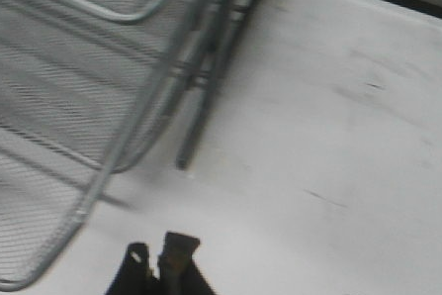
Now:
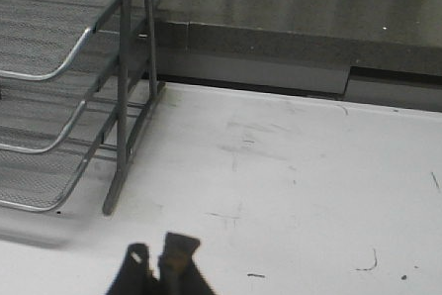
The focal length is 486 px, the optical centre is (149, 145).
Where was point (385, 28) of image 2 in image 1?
out of view
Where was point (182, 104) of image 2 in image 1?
[293, 9]
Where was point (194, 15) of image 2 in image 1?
out of view
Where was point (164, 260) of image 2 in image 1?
on the gripper
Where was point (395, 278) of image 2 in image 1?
out of view
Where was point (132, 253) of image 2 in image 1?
on the gripper
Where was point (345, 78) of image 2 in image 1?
out of view
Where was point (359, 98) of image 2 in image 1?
out of view
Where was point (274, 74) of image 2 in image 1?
out of view
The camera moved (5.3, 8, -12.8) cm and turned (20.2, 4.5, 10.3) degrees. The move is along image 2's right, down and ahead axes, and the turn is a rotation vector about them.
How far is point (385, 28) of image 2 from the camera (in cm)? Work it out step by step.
Match in image 1: out of view, so can't triangulate
Depth: about 65.9 cm
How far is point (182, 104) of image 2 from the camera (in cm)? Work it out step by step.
Match in image 1: (293, 9)
Lens distortion: small
Corrected for the turn = (293, 9) rotated by (-20.2, -4.5, -10.3) degrees = (237, 165)
Parallax in y = 165 - 104 = 61 px
Pixels from centre = 165 - 145 = 20 px
Depth = (focal length * move down - pixels from centre * move ahead) / parallax = (486 * 8 - 20 * (-12.8)) / 61 = (3888 - (-256)) / 61 = 4144 / 61 = 67.9 cm
